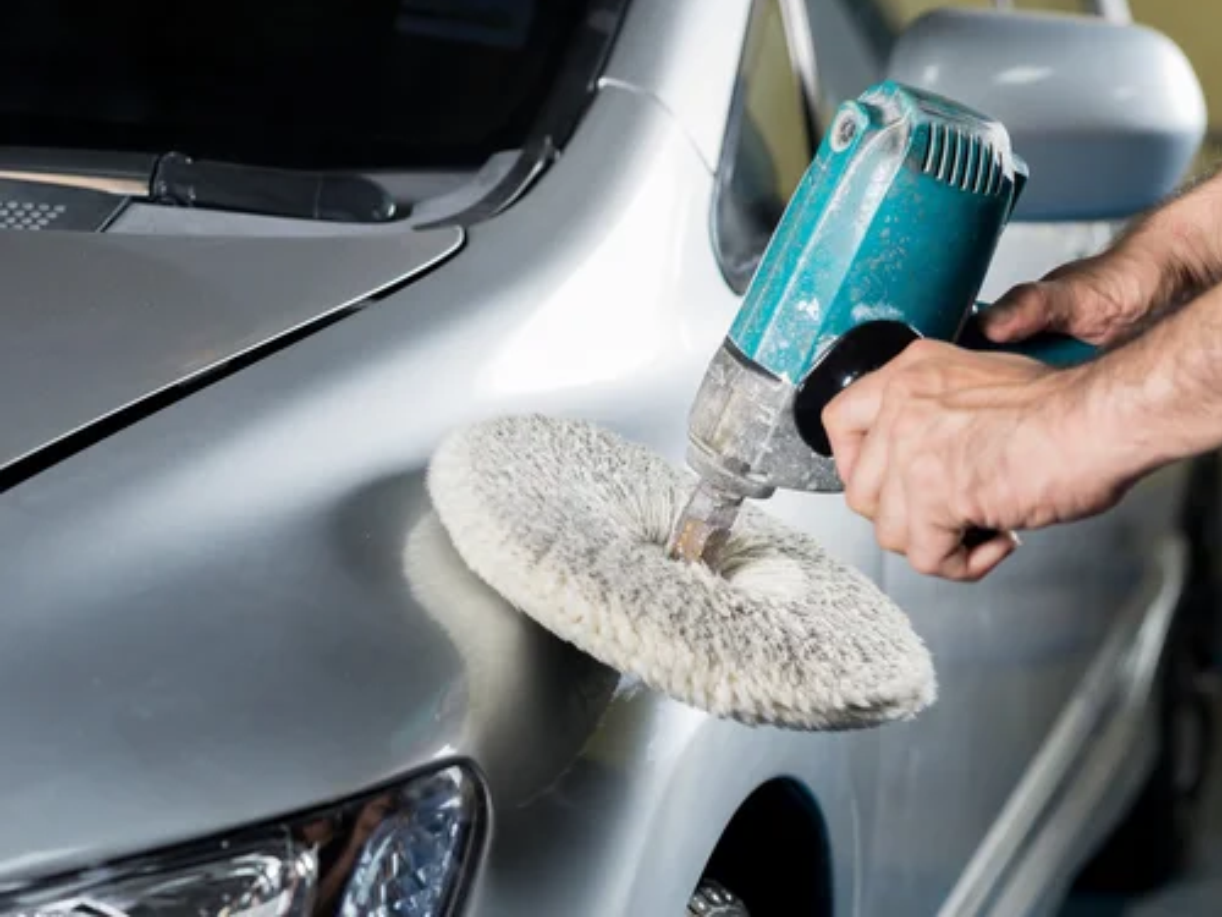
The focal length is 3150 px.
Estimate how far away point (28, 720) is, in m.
1.064
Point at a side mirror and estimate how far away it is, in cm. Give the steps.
Location: (1066, 103)
Edges: (905, 30), (1191, 160)
Span in pixels = sqrt((1191 - 905)**2 + (160 - 30)**2) = 314 px
True span ~ 16.0 cm
Depth = focal length * true span / span in pixels = 3150 * 16.0 / 314 = 160.5 cm
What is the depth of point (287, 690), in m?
1.102
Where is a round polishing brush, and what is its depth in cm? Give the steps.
Location: (668, 607)
Edges: (433, 460), (927, 705)
Span in pixels = sqrt((927 - 433)**2 + (705 - 460)**2) = 551 px
True span ~ 20.7 cm
Depth = focal length * true span / span in pixels = 3150 * 20.7 / 551 = 118.3 cm
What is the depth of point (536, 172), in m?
1.434
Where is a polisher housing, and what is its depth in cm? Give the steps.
Location: (851, 282)
Edges: (719, 487), (969, 111)
Span in pixels = sqrt((969 - 719)**2 + (487 - 111)**2) = 452 px
True span ~ 17.5 cm
Depth = focal length * true span / span in pixels = 3150 * 17.5 / 452 = 122.0 cm
